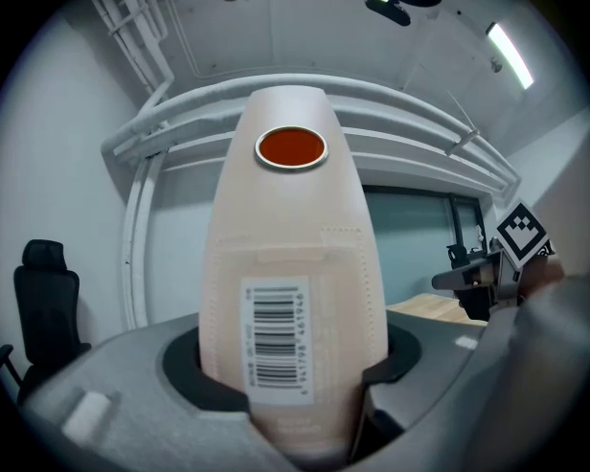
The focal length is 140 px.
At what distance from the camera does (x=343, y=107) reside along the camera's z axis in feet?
2.415

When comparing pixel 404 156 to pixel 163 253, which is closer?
pixel 163 253

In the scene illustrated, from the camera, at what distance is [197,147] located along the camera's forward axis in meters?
0.979

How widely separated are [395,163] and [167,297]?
2.265 m

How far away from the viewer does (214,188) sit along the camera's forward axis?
3.340 ft

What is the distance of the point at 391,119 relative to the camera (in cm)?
74.5

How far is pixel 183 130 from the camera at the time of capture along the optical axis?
28.78 inches

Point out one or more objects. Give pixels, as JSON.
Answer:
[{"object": "box", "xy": [293, 280]}]

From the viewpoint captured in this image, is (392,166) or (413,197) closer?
(392,166)

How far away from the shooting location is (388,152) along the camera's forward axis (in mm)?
1084

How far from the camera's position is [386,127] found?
81.0 cm

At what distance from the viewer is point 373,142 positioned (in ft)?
3.314

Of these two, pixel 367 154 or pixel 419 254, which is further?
pixel 419 254

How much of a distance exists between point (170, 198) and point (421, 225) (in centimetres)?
257.3

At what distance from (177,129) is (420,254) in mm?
2491

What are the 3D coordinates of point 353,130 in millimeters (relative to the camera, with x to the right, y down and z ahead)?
(459, -828, 939)

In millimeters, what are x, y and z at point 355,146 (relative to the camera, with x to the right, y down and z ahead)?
(517, -763, 1067)

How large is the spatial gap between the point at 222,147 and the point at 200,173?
28.4cm
